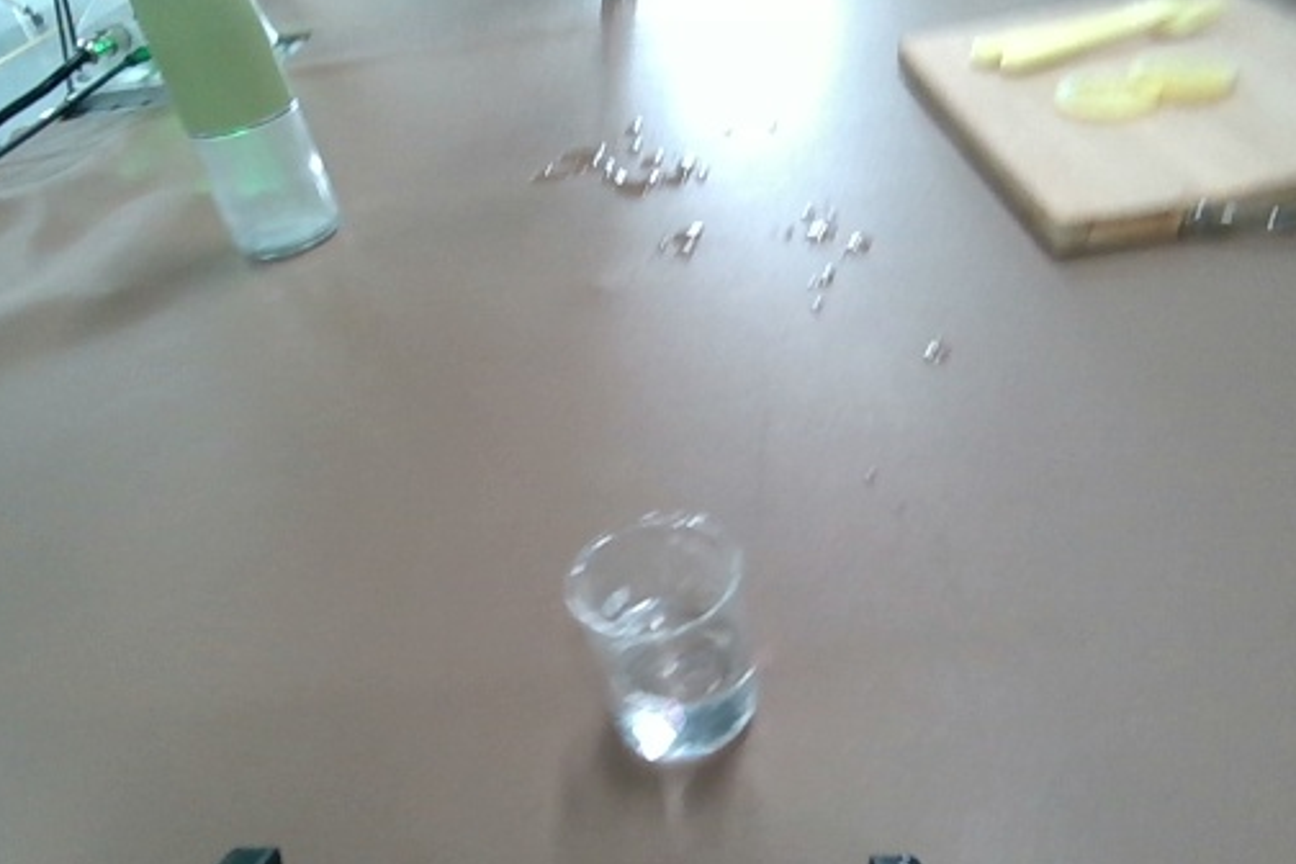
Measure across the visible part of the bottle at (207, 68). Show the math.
True size ≈ 6.7 cm
Opposite edges: (165, 86), (269, 42)
Size in pixels = √((269 − 165)² + (86 − 42)²) = 113 px
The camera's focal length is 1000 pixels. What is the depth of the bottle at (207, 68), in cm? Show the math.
Depth = focal length × true size / size in pixels = 1000 × 6.7 / 113 = 59.3 cm
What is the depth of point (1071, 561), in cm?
33.1
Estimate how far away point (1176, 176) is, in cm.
49.6
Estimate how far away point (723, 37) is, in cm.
88.1
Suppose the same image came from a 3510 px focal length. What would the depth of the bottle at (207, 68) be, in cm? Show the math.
Depth = focal length × true size / size in pixels = 3510 × 6.7 / 113 = 208.1 cm
